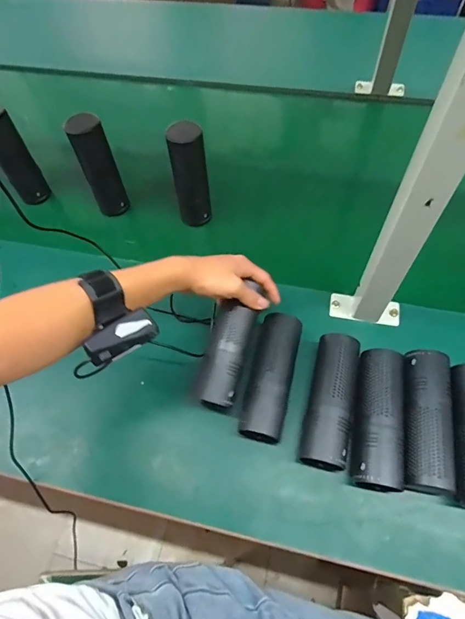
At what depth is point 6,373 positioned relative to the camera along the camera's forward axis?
0.349 meters

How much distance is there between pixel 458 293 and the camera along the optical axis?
616mm

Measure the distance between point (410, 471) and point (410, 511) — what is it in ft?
0.218

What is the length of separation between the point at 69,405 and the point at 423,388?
1.528 ft

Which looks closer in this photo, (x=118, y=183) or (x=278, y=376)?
(x=278, y=376)

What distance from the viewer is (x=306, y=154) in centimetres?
201.9

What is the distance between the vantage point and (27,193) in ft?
2.316

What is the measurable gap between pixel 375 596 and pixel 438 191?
53.8cm

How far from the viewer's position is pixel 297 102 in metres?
1.804

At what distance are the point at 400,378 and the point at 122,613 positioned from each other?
1.280 ft

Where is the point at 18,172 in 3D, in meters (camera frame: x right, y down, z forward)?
(-0.367, -0.236, 0.668)

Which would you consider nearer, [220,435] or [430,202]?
[430,202]

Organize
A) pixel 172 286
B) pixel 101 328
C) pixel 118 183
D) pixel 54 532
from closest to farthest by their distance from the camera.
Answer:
pixel 101 328
pixel 172 286
pixel 118 183
pixel 54 532

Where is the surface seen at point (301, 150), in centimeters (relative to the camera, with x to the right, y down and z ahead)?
(35.8, -82.2, 200.9)

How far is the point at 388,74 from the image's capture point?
804mm

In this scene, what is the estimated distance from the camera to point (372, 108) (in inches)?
34.35

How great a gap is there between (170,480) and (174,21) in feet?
4.380

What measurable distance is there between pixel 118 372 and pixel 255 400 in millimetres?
206

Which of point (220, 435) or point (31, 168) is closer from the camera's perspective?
point (220, 435)

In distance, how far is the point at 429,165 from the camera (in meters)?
0.330

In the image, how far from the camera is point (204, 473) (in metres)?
0.502

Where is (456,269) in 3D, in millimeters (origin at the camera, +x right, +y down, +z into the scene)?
(365, -65, 634)

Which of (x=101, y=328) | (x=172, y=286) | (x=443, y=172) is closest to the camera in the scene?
(x=443, y=172)
